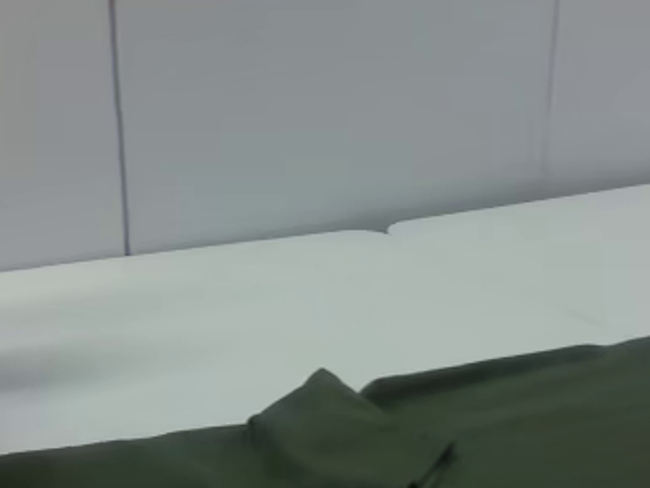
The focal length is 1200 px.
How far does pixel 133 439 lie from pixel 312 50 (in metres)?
0.453

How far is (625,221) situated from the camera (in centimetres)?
99.9

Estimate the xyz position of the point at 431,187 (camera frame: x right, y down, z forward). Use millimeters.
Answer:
(91, -48, 1034)

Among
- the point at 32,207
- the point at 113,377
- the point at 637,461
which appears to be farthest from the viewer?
the point at 32,207

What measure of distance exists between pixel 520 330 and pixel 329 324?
118mm

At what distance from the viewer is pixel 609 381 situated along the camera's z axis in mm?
650

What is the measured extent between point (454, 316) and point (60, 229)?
0.312m

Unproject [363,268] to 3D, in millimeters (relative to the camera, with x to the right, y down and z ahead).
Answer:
(28, 18, 873)

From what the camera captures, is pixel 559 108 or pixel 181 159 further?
pixel 559 108

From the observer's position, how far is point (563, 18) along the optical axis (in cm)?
105.1

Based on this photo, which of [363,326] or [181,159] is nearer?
[363,326]

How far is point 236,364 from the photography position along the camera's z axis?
68.7 cm

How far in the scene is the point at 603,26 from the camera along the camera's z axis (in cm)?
107.2

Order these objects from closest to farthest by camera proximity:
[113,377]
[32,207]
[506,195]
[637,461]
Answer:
1. [637,461]
2. [113,377]
3. [32,207]
4. [506,195]

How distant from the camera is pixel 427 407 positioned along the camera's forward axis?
611mm

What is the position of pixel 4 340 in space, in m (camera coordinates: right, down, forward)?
(-0.195, 0.059, 0.727)

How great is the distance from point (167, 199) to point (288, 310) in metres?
0.191

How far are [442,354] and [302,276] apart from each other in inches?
7.24

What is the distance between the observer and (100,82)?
0.883 metres

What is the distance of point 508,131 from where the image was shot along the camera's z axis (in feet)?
3.463

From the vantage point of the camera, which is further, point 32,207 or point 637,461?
point 32,207

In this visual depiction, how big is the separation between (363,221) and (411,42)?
0.149m

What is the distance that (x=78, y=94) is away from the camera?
0.878m
